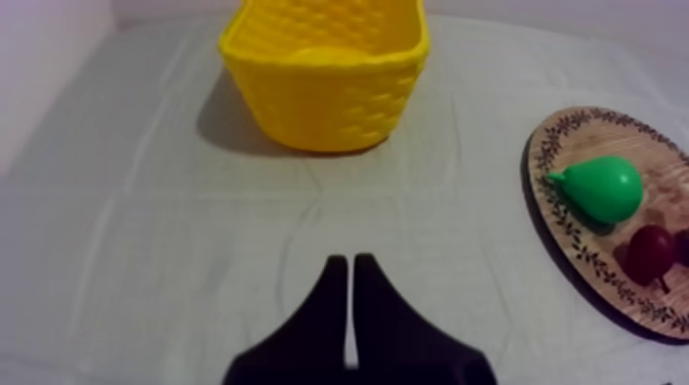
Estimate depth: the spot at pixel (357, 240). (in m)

It's roughly 0.329 m from the lens.

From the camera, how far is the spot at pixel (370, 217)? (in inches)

I'd say 13.6 in.

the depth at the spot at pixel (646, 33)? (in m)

It's 0.628 m away.

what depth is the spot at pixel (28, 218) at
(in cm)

The spot at pixel (28, 218) sits about 32.6 cm away.

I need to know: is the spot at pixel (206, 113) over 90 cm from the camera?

Nope.

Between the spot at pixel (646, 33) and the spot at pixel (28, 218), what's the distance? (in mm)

Around 1116 mm, point to point.

